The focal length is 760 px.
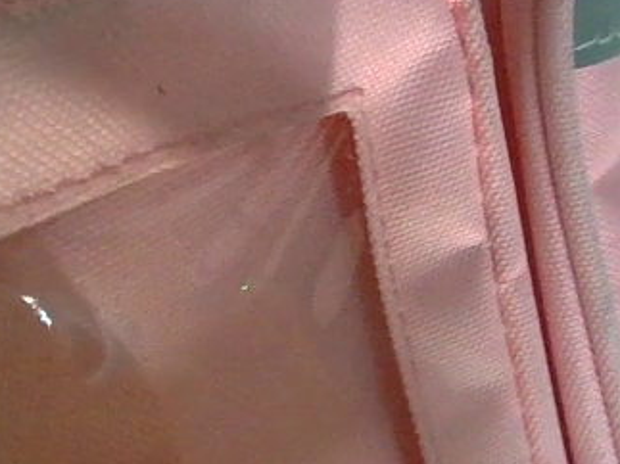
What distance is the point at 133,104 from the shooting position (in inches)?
3.10

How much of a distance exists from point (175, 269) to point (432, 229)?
0.036 metres

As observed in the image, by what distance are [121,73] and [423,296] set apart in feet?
0.162

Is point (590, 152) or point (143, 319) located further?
point (590, 152)

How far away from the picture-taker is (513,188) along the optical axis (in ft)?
0.352

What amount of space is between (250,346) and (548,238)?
4.8cm

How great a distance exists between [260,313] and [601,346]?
54 mm

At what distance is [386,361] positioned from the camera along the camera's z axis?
10.2 cm

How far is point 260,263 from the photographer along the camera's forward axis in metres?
0.092

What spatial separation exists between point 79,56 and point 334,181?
0.117ft

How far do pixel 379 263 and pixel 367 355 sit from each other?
12mm

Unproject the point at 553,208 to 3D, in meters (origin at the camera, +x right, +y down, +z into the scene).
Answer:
(0.036, -0.003, 0.111)

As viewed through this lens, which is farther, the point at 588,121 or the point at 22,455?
the point at 588,121

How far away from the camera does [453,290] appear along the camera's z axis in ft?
0.343

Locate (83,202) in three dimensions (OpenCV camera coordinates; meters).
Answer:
(-0.024, -0.003, 0.079)

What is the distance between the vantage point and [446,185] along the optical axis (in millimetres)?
103

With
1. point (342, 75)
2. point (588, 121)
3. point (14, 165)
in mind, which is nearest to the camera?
point (14, 165)

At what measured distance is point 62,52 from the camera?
0.241 feet

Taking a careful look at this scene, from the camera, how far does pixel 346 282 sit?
0.323 ft

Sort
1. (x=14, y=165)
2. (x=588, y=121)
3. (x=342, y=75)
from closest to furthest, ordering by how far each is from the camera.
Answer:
(x=14, y=165), (x=342, y=75), (x=588, y=121)

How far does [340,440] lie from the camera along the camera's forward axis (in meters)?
0.098

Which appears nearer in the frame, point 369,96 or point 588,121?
point 369,96

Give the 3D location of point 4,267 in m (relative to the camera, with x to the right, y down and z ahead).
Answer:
(-0.031, 0.004, 0.077)
